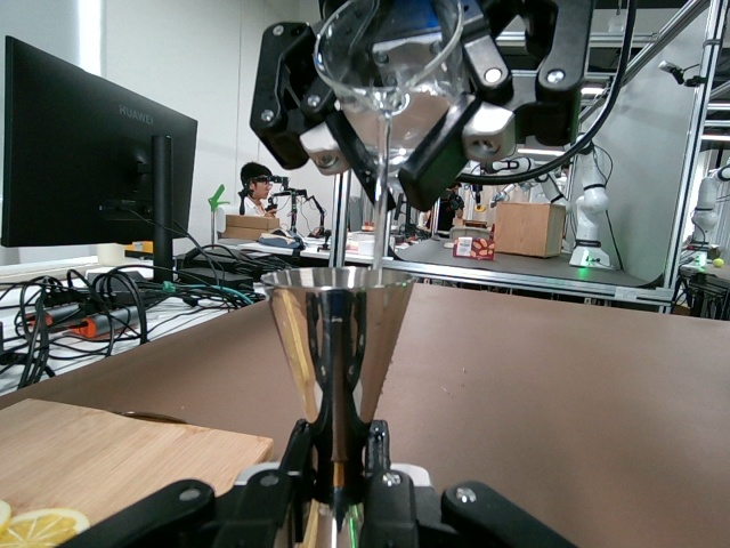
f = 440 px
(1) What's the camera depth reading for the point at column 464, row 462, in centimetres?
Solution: Its depth is about 39 cm.
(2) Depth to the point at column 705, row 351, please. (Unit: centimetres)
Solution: About 84 cm.
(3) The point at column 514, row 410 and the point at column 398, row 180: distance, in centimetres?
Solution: Straight line: 39 cm.
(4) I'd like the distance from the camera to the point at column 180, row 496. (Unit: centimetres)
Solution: Looks like 11 cm.
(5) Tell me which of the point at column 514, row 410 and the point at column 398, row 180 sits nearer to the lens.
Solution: the point at column 398, row 180
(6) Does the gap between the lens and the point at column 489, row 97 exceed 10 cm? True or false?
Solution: True
